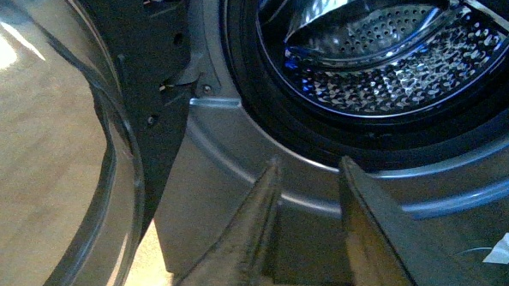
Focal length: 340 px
How far is the fingertip position from the hinge bracket near (175, 21)?
(A) 4 centimeters (B) 7 centimeters (C) 22 centimeters (D) 13 centimeters
C
